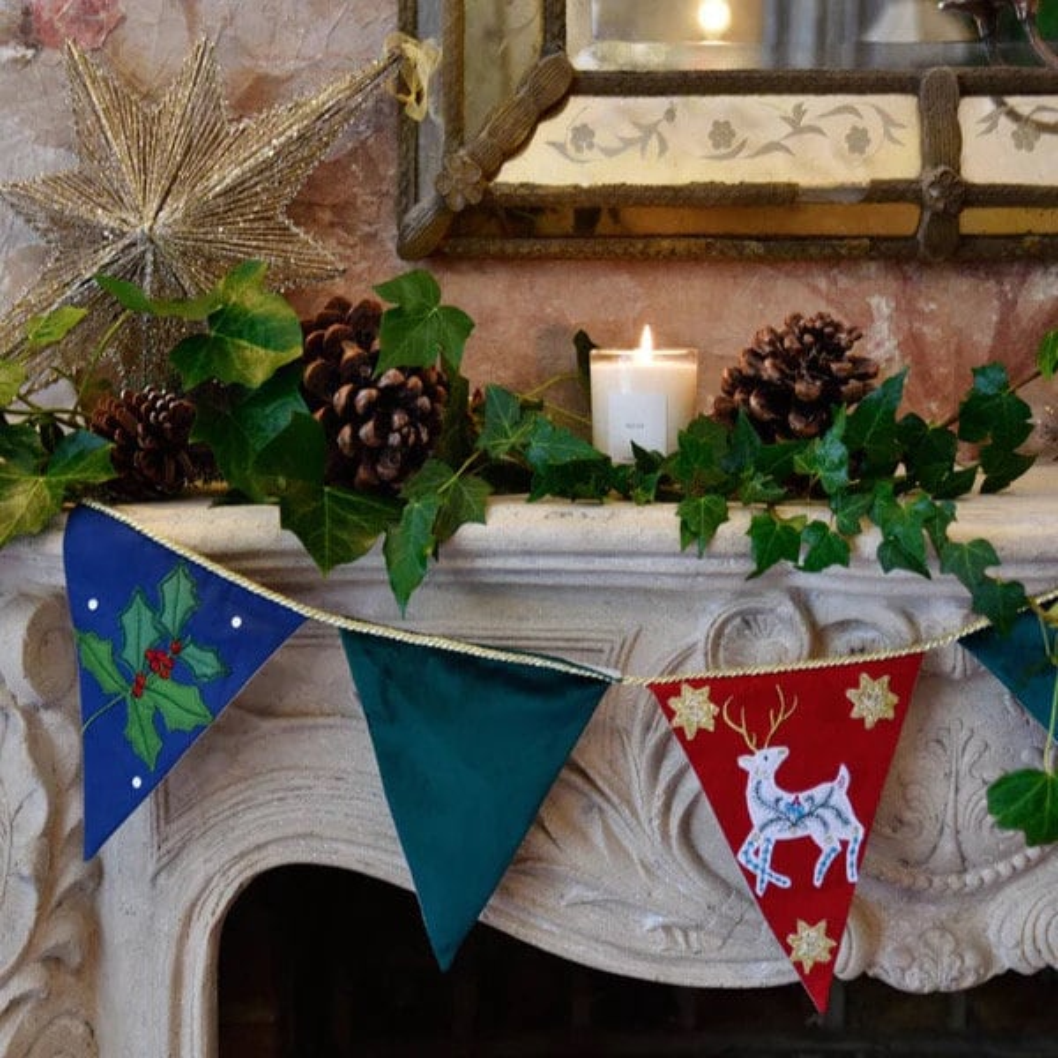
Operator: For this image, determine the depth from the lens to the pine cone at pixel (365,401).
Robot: Looking through the camera, the pine cone at pixel (365,401) is about 1.42 m away.
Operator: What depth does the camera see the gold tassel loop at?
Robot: In this image, the depth of the gold tassel loop is roughly 1.66 m.
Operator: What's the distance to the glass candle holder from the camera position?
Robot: The depth of the glass candle holder is 1.48 m.
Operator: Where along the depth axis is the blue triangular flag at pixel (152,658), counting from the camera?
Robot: The blue triangular flag at pixel (152,658) is at a depth of 1.48 m.
